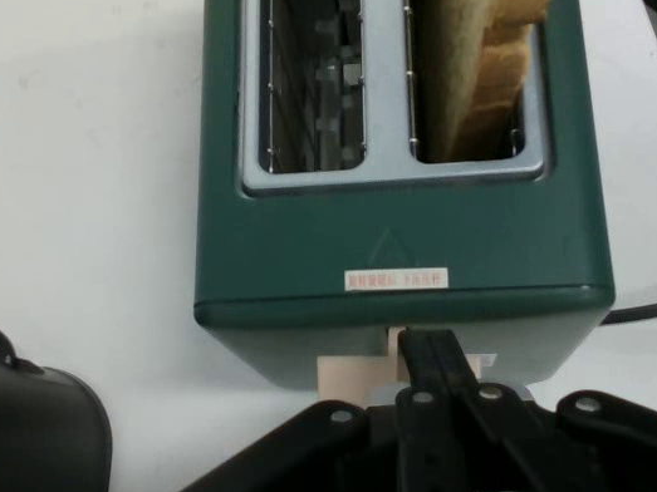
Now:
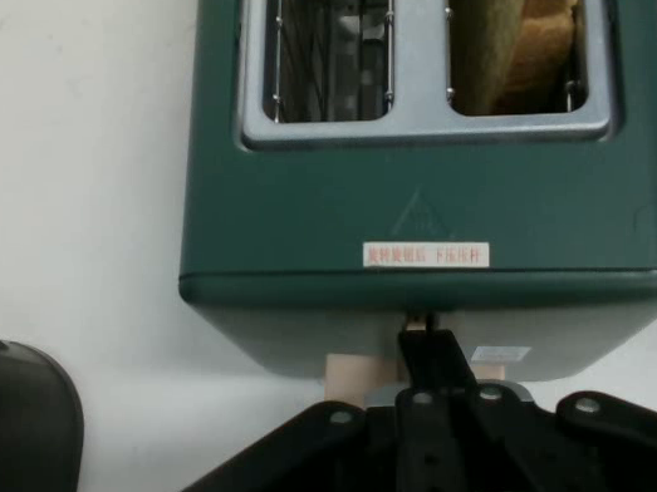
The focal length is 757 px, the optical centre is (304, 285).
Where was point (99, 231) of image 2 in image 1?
[120, 264]
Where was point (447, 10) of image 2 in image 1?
[409, 73]
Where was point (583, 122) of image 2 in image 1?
[521, 165]
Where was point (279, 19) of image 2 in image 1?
[271, 85]
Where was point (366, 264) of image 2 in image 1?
[347, 288]
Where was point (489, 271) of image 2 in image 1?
[448, 291]
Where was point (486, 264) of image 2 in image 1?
[446, 285]
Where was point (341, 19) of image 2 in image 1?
[328, 71]
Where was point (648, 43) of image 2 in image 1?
[576, 97]
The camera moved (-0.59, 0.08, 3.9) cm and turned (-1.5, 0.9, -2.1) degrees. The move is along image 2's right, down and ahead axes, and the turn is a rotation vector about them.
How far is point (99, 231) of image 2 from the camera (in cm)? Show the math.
Same point in image 1: (120, 264)
Lens distortion: small
With the camera's turn undone = (120, 264) rotated by (1.5, -0.9, 2.1) degrees = (108, 237)
Parallax in x = 108 - 99 = 9 px, too small to triangulate
Estimated depth ≈ 37.5 cm
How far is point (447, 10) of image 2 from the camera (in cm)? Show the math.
Same point in image 1: (409, 73)
Lens distortion: small
With the camera's turn undone = (409, 73) rotated by (1.5, -0.9, 2.1) degrees = (406, 56)
Parallax in y = 56 - 10 = 46 px
Pixels from centre = 56 - 285 = -229 px
Depth = (focal length · move down - pixels from centre · move ahead) / parallax = (757 · 0.08 - (-229) · 3.9) / 46 = (60.56 - (-893.1)) / 46 = 953.66 / 46 = 20.7 cm
